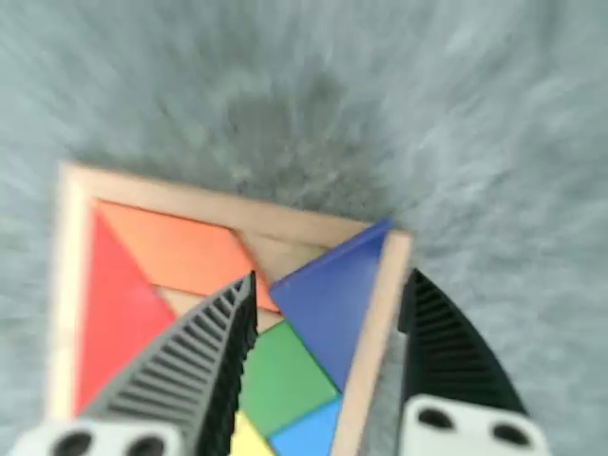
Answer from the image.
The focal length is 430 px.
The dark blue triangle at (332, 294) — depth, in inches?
5.8 in

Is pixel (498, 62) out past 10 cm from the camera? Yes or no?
Yes

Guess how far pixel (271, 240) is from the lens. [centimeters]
15.4 cm

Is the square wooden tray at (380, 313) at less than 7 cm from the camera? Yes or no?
No

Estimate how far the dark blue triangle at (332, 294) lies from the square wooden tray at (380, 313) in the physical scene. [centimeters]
1.7 cm

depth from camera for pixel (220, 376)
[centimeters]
9.0 cm

